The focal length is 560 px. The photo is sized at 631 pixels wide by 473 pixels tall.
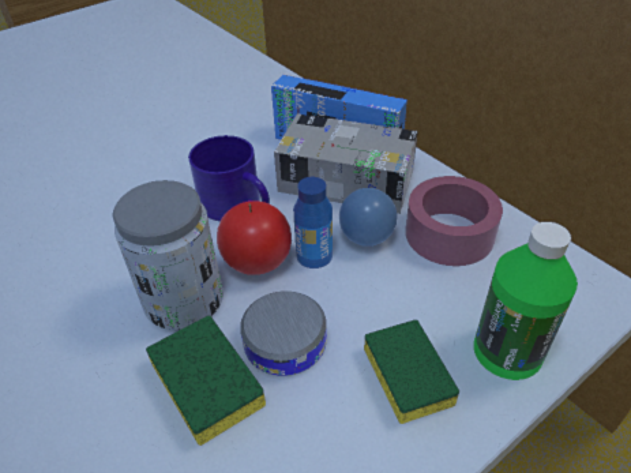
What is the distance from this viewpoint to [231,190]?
679mm

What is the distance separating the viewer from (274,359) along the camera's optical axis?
525mm

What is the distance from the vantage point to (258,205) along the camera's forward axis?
617 millimetres

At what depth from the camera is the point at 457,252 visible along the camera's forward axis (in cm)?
63.2

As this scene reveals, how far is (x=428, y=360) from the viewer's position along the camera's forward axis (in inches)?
20.71

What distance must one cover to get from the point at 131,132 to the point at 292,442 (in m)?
0.563

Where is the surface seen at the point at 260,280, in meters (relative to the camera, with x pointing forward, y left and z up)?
(0.639, 0.062, -0.050)

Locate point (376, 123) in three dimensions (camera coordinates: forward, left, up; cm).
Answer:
(74.9, -8.1, 14.9)

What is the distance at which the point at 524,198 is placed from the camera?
1.082 metres

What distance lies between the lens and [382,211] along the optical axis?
2.066 feet

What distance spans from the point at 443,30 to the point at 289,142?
19.93 inches

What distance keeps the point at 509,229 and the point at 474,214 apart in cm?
4.6

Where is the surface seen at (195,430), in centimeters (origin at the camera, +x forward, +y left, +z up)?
(47.9, 10.2, -16.5)

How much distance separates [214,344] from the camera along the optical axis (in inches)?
21.40

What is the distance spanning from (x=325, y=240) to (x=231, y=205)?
0.462ft

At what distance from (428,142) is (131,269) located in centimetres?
84.2

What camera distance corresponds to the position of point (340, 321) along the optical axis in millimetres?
594
